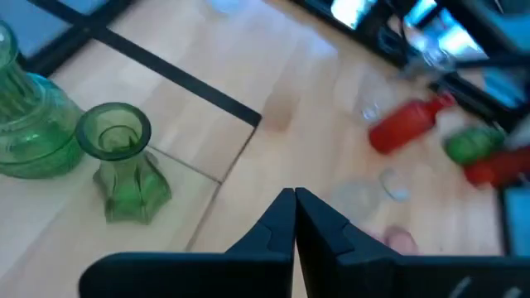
A vertical line sweeps across the photo from right to left. Which does it reach last, the green vase at (113, 132) or the red vase at (411, 120)?
Options: the red vase | the green vase
Answer: the green vase
If you moved straight from the lens to each object at the same pace, which trip, to the green vase at (113, 132) or the red vase at (411, 120), would be slower?
Options: the green vase | the red vase
Answer: the red vase
If paper is unrolled rightward across the image from beyond both, which of the green vase at (113, 132) or the red vase at (411, 120) vanishes under it second?
Options: the red vase | the green vase
Answer: the red vase
For which would a laser rangefinder at the camera measure a shorter light flight time: the red vase at (411, 120) or the green vase at (113, 132)?
Options: the green vase | the red vase
Answer: the green vase
